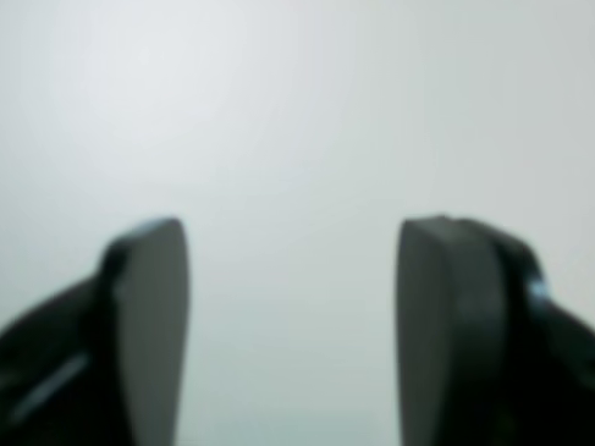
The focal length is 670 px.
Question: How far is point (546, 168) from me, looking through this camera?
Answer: 24.7 cm

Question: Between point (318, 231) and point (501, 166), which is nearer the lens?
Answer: point (318, 231)

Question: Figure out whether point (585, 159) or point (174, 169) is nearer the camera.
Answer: point (174, 169)

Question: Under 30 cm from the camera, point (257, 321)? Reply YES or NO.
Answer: YES

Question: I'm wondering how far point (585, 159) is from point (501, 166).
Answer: 4.2 cm

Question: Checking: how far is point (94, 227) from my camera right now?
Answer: 17.6 cm

